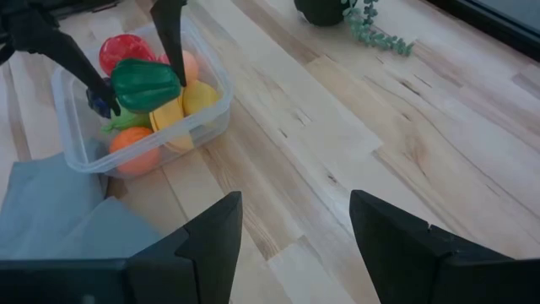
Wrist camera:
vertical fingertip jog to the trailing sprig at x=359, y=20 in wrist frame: up 9.5 cm
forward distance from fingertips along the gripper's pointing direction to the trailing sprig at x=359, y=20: 31.3 cm
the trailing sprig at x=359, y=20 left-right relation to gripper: right
